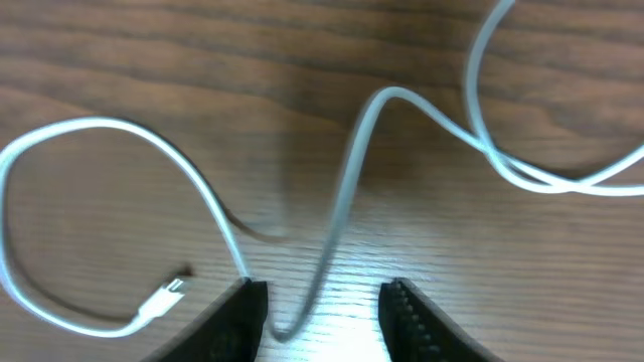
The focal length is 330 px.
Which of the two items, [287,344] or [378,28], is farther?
[287,344]

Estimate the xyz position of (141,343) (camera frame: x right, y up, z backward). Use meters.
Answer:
(-0.086, -0.076, -0.151)

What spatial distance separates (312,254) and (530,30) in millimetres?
122

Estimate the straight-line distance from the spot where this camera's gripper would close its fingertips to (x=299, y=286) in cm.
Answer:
4.9

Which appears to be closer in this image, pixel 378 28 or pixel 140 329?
pixel 378 28

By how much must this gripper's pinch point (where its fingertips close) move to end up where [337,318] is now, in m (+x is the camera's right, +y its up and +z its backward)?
(0.007, -0.026, -0.047)

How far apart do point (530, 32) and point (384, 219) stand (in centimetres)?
9.0

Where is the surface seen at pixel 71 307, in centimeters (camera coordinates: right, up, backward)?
(-11.9, -5.9, -15.2)

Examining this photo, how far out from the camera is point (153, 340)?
0.495 feet

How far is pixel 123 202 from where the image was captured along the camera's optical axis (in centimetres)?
14.3

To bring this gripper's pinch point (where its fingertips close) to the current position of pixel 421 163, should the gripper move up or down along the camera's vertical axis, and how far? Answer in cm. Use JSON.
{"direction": "up", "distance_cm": 4.1}

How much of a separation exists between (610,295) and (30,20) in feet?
0.87

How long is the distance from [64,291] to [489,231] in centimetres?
19.2

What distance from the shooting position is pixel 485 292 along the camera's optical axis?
5.37 inches

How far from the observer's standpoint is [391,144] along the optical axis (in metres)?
0.13

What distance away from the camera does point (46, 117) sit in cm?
14.1

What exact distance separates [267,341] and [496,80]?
146mm

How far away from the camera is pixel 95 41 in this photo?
135mm

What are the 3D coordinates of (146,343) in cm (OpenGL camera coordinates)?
(-8.3, -7.6, -15.1)

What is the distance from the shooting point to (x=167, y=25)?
0.432ft

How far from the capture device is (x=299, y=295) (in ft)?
0.47

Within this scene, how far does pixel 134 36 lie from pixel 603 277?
0.708ft

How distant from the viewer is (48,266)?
15.0 cm

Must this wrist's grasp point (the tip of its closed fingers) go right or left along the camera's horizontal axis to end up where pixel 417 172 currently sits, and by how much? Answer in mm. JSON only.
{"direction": "right", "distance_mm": 38}
